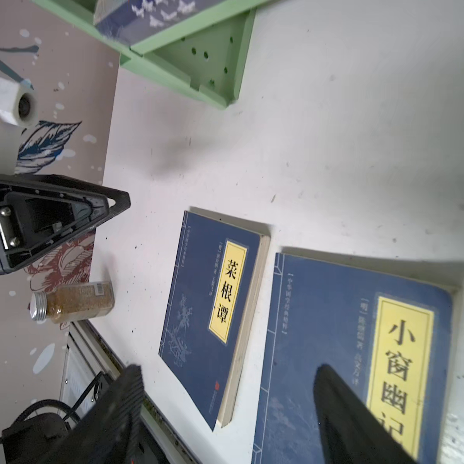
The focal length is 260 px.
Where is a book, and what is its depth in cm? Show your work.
Pixel: (220, 255)
Edges: (190, 397), (228, 223)
Span in the image = √((228 − 190)² + (397 − 223)²) = 178 px
Real span ≈ 18.6 cm
Depth = focal length × real span / span in the image = 260 × 18.6 / 178 = 27.2 cm
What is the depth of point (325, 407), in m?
0.08
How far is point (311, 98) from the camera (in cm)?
23.2
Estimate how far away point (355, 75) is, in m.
0.21
